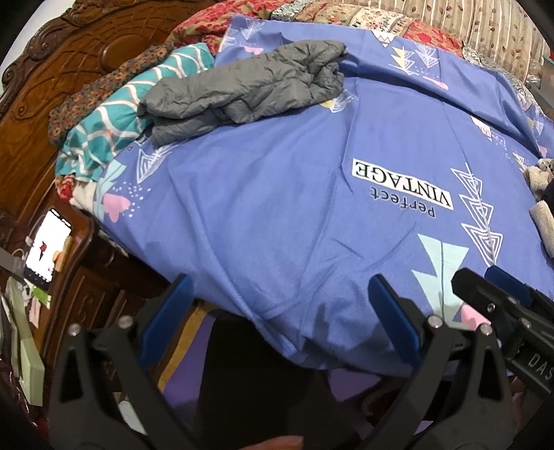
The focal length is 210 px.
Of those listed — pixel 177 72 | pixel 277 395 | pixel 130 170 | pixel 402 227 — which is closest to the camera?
pixel 277 395

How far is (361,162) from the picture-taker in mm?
284

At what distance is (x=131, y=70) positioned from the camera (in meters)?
0.358

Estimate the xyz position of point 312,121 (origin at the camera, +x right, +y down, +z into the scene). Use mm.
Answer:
(58, -176, 349)

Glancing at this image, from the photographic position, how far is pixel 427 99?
41.0cm

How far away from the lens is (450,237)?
217mm

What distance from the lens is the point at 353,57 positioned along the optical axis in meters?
0.432

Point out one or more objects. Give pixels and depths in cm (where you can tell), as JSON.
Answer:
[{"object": "grey padded garment", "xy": [242, 90], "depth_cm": 33.6}, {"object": "blue printed bedsheet", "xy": [277, 207], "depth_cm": 25.1}, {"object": "teal patterned pillow", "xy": [114, 127], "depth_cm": 32.3}, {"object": "carved wooden headboard", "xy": [69, 69]}, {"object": "lit phone", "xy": [48, 245]}]

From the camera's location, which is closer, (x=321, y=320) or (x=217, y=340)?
(x=321, y=320)

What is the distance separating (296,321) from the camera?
18.5 centimetres

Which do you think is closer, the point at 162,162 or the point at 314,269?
the point at 314,269

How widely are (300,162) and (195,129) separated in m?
0.222

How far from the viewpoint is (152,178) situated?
12.61 inches

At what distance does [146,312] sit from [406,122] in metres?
0.486

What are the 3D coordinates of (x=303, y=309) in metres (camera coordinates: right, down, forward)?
(0.022, 0.083, 0.187)

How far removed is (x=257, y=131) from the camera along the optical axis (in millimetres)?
356

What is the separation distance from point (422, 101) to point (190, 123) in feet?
1.833

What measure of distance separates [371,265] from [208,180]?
243 mm
